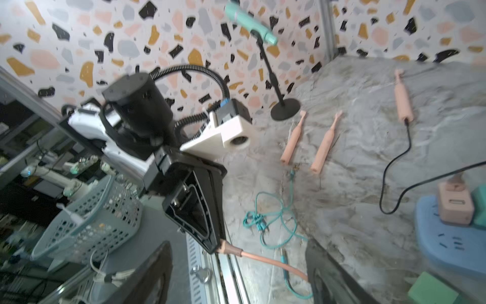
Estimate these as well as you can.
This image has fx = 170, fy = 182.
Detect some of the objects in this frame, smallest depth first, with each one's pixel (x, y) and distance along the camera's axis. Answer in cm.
1. pink electric toothbrush: [404, 111]; 39.9 cm
2. teal cable: [262, 221]; 41.6 cm
3. pink electric toothbrush: [316, 167]; 41.7 cm
4. pink electric toothbrush: [285, 157]; 48.7 cm
5. teal microphone: [233, 11]; 52.5 cm
6. light blue plastic basket: [113, 214]; 55.7 cm

